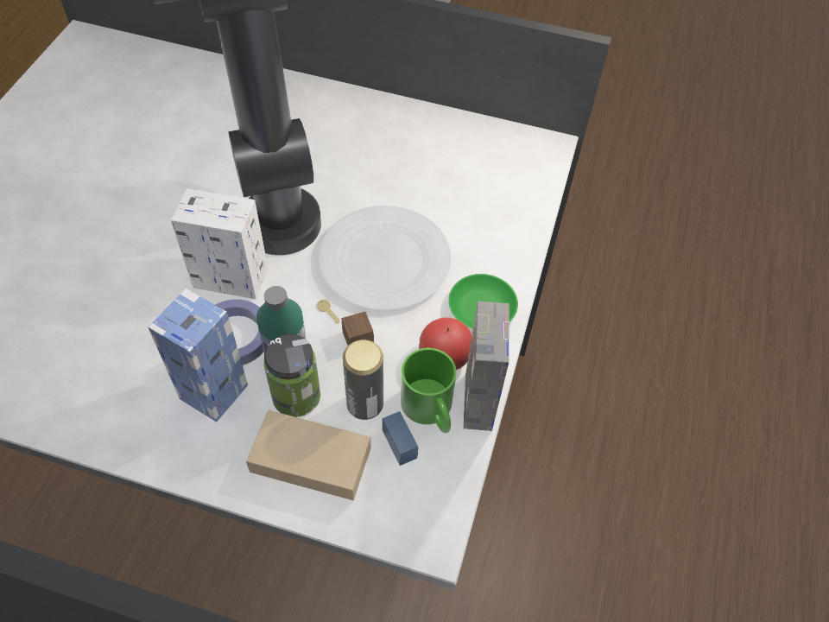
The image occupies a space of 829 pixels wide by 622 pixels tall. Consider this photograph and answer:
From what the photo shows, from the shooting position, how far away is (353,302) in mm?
1229

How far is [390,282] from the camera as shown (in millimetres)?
1265

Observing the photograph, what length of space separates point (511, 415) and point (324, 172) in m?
0.881

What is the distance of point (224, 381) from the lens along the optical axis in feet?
3.560

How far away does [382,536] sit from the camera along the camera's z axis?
3.407 ft

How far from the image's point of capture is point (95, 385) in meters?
1.151

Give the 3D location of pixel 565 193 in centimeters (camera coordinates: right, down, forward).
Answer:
(30.0, -23.4, 159.5)

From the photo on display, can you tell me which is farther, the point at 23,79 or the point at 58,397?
the point at 23,79

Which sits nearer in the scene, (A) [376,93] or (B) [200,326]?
(B) [200,326]

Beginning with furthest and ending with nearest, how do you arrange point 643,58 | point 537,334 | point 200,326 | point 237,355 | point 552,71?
point 643,58 > point 537,334 > point 552,71 > point 237,355 > point 200,326

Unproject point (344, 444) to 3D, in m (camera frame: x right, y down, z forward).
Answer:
(-0.094, 0.178, 1.072)

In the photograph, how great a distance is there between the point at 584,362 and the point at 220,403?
1220 mm

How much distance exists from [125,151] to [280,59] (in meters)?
0.464

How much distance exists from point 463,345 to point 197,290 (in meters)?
0.432

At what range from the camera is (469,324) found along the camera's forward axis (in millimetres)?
1217

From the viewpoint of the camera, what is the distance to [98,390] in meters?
1.146

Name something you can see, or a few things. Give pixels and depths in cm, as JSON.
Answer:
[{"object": "jar", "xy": [292, 375], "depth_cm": 103.6}, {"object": "mug", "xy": [428, 378], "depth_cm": 116.7}]

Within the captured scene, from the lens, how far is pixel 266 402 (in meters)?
1.144
